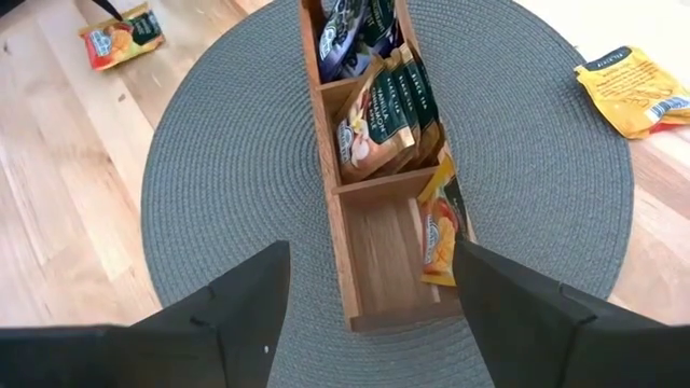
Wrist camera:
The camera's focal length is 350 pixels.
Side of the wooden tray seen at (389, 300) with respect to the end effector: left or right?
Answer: right
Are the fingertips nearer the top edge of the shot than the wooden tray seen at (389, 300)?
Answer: yes
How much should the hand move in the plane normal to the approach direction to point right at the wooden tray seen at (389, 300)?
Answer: right 0.020 meters / down 0.088 meters
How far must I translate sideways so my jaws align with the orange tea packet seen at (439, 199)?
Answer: right 0.045 meters
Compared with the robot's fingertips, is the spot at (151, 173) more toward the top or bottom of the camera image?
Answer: top
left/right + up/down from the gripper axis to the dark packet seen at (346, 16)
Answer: left 0.008 meters / up 0.087 meters
